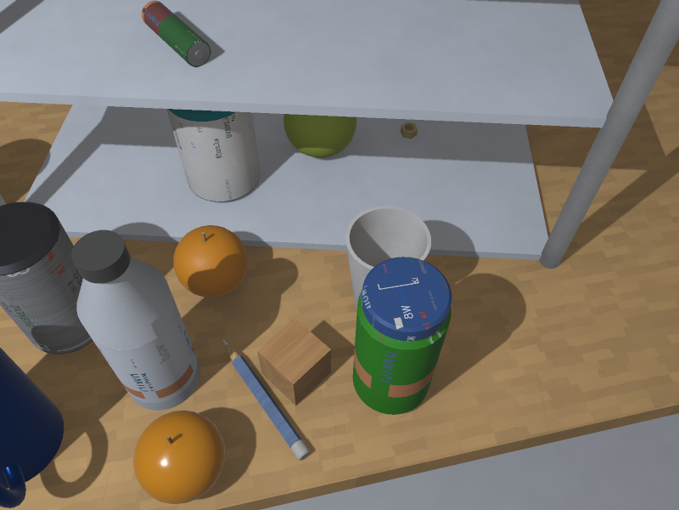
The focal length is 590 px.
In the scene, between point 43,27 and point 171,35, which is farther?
point 43,27

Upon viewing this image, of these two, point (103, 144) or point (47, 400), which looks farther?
point (103, 144)

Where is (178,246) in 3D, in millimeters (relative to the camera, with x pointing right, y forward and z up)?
(-136, 497, 7)

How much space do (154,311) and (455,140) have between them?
39.4 centimetres

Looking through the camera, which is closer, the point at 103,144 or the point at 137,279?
the point at 137,279

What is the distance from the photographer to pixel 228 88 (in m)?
0.433

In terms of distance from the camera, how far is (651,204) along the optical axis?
59.8cm

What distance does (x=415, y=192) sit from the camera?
1.944 feet

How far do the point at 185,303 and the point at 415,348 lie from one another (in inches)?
9.39

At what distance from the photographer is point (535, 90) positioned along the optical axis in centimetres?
43.6

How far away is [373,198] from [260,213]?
0.113m

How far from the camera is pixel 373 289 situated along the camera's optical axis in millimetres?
373

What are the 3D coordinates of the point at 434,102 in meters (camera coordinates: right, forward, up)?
(0.069, 0.427, 0.111)

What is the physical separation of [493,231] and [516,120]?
0.524 feet

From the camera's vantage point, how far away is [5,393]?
37.0 cm

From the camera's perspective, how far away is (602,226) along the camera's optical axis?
1.901ft

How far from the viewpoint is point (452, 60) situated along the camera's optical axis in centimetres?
45.7
